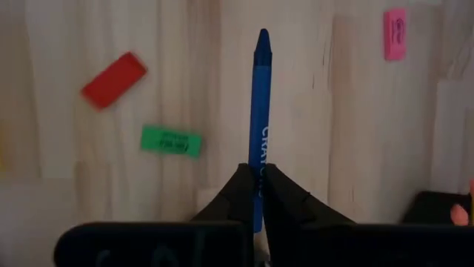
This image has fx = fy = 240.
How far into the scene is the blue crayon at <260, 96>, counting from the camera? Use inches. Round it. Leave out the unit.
4

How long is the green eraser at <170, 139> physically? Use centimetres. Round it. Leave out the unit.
5

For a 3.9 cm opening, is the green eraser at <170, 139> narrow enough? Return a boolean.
true

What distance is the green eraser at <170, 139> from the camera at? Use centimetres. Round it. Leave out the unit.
20

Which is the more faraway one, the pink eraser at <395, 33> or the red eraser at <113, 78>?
pink eraser

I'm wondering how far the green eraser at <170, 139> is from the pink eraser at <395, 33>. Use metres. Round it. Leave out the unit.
0.25

